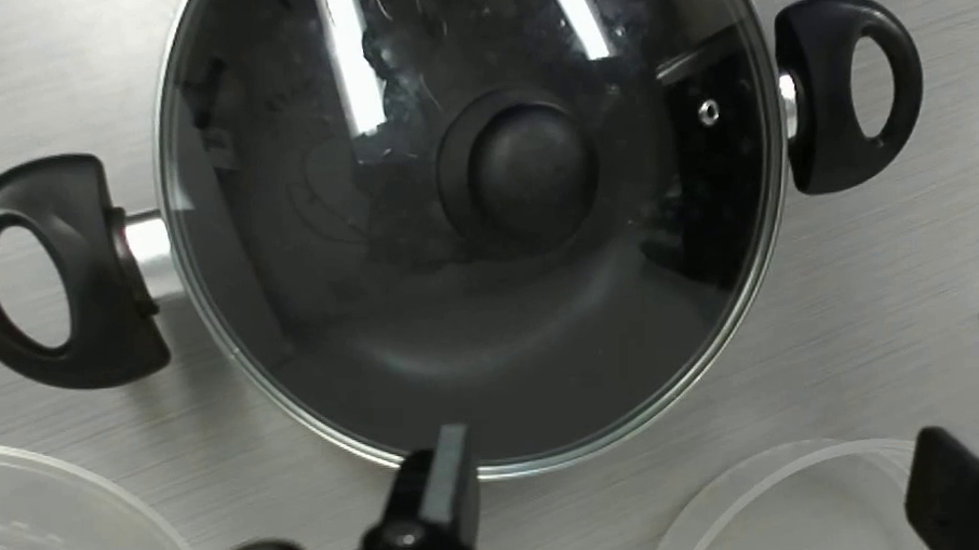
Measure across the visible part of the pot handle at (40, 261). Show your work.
Real size ≈ 7.7 cm
Endpoints: (9, 170), (85, 389)
Size in the image = √((85 - 9)² + (389 - 170)²) = 232 px
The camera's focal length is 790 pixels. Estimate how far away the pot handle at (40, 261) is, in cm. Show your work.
Distance from the camera = focal length × real size / size in the image = 790 × 7.7 / 232 = 26.2 cm
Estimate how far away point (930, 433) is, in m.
0.156
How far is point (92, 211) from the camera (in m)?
0.277
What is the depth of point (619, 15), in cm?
29.8
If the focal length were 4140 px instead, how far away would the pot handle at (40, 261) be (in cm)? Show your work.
Distance from the camera = focal length × real size / size in the image = 4140 × 7.7 / 232 = 137.4 cm
